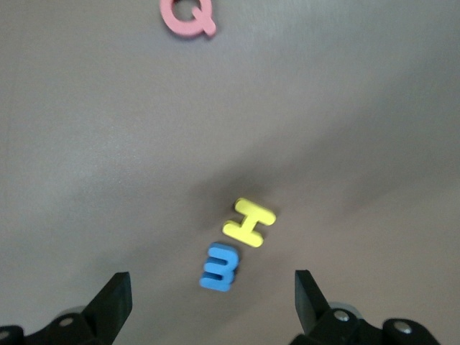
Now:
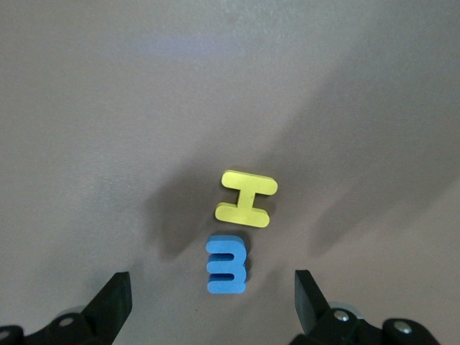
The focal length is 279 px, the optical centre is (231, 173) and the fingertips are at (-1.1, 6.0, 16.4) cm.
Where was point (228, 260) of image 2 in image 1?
[222, 264]
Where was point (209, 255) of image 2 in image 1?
[208, 257]
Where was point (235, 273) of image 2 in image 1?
[225, 276]
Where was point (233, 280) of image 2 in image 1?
[221, 280]
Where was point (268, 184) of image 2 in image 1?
[269, 216]
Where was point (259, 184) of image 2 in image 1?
[262, 214]
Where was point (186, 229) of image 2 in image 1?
[196, 233]
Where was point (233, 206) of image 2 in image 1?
[237, 226]
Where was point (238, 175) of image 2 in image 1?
[248, 204]
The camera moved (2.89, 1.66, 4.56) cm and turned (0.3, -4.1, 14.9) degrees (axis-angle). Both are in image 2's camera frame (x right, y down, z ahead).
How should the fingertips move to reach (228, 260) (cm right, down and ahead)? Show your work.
Same point in image 1: (222, 264)
Lens distortion: small
Without the rotation = (222, 264) rotated by (-0.3, 4.1, -14.9) degrees = (266, 263)
Disparity in x = 266 - 228 = 38 px
Pixels from centre = 266 - 231 = 35 px
Depth = (focal length * move right - pixels from centre * move ahead) / disparity = (279 * 2.89 - 35 * 4.56) / 38 = (806.31 - 159.6) / 38 = 646.71 / 38 = 17.0 cm
Right of the camera = (x - centre x) * depth / focal length = (228 - 231) * 17.0 / 279 = -0.2 cm
Down from the camera = (y - centre y) * depth / focal length = (260 - 173) * 17.0 / 279 = 5.3 cm
Offset = (right, down, depth) - fingertips = (-0.2, 5.3, 17.0) - (-1.1, 6.0, 16.4) = (0.9, -0.7, 0.6) cm
If I closed now, would that point be between the fingertips? maybe
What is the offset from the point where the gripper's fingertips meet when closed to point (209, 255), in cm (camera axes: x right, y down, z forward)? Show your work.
Same point in image 1: (208, 257)
Lens distortion: small
Without the rotation = (208, 257) rotated by (-0.3, 4.1, -14.9) degrees = (250, 259)
Disparity in x = 250 - 209 = 41 px
Pixels from centre = 250 - 231 = 19 px
Depth = (focal length * move right - pixels from centre * move ahead) / disparity = (279 * 2.89 - 19 * 4.56) / 41 = (806.31 - 86.64) / 41 = 719.67 / 41 = 17.6 cm
Right of the camera = (x - centre x) * depth / focal length = (209 - 231) * 17.6 / 279 = -1.4 cm
Down from the camera = (y - centre y) * depth / focal length = (255 - 173) * 17.6 / 279 = 5.2 cm
Offset = (right, down, depth) - fingertips = (-1.4, 5.2, 17.6) - (-1.1, 6.0, 16.4) = (-0.3, -0.8, 1.2) cm
If I closed now, would that point be between the fingertips? maybe
